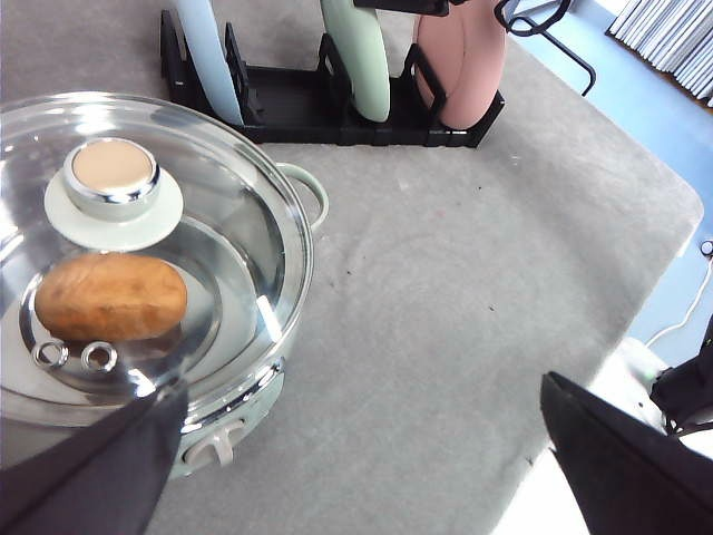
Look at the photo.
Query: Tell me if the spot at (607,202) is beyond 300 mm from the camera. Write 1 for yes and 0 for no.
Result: 1
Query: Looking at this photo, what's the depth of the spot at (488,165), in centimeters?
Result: Estimated at 71.3 cm.
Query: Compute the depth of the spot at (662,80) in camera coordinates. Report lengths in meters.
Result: I'd estimate 3.472 m.
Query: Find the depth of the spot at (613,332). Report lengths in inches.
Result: About 23.8 in from the camera.
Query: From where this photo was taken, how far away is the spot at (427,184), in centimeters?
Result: Close to 64.8 cm.
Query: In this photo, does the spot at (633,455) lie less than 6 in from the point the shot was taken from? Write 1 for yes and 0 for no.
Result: 1
